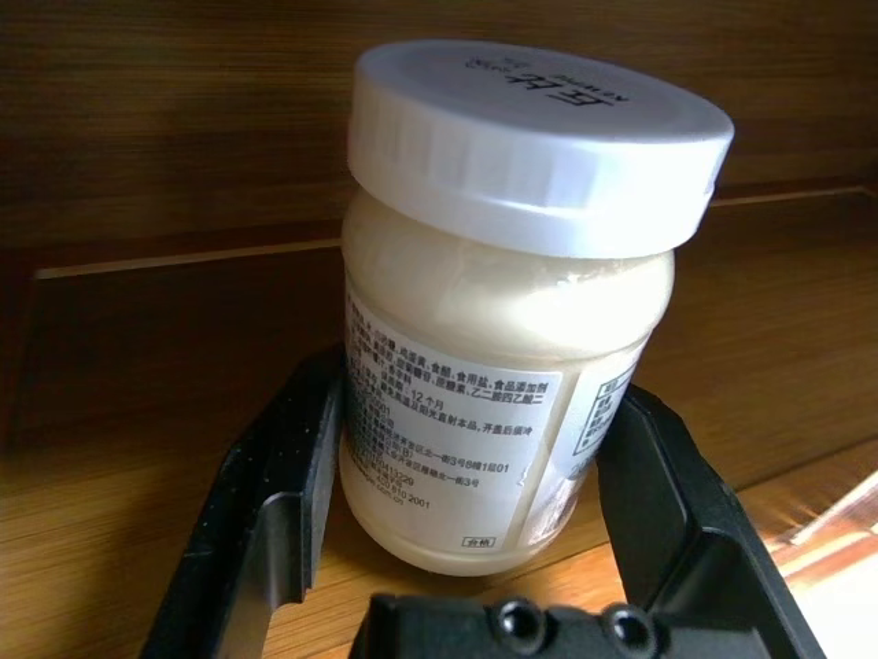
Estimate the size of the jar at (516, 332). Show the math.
True span ≈ 9.2 cm
Edge pixels: (487, 573), (550, 52)
Span in pixels = sqrt((550 - 487)^2 + (573 - 52)^2) = 525 px
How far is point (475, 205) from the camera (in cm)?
6.1
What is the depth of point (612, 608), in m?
0.06
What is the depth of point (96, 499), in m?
0.11
